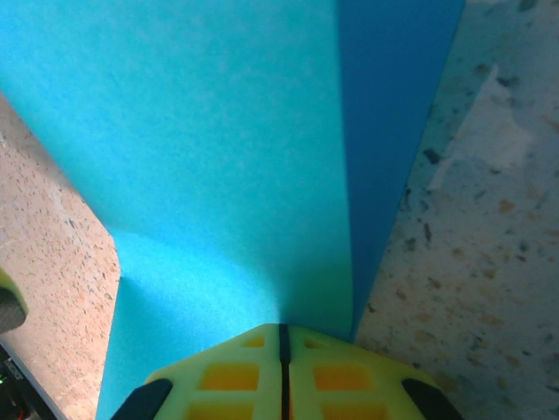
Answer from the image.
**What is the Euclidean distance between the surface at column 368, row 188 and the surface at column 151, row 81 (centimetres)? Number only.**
6

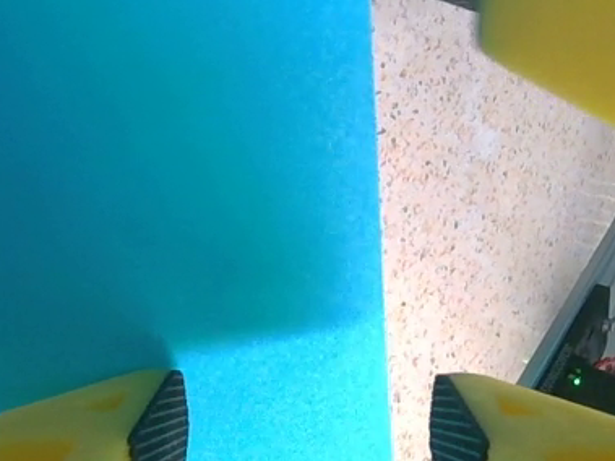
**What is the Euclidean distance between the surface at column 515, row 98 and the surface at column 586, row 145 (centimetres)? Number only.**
14

